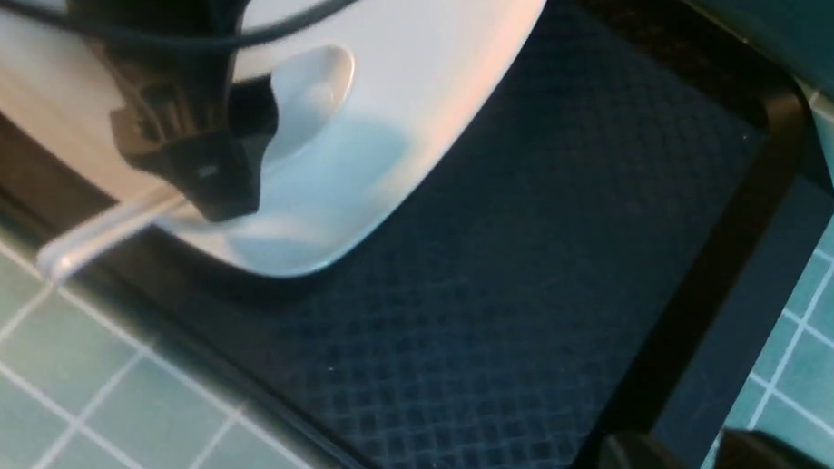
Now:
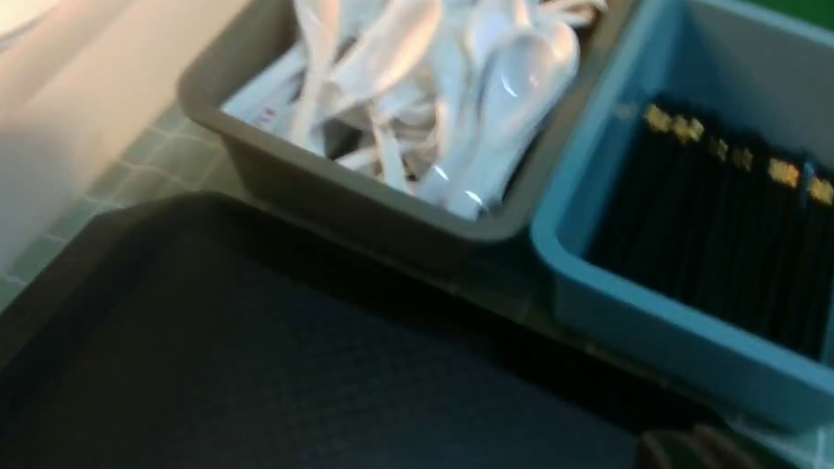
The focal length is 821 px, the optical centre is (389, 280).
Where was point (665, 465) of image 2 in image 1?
on the gripper
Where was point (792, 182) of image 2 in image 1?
out of view
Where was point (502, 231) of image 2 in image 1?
out of view
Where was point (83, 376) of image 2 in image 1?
out of view
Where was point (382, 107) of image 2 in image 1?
out of view
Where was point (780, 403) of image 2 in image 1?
out of view
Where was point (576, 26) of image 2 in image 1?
out of view
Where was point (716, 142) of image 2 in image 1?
out of view
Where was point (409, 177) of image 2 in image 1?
out of view
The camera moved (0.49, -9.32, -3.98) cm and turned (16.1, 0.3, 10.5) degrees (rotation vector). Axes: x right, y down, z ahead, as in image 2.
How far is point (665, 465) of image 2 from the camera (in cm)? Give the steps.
In image 1: it moves with the camera, so can't triangulate
Depth by eye ≈ 9.9 cm
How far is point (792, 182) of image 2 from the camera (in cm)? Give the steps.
In image 1: out of view, so can't triangulate
Depth by eye ≈ 60.1 cm
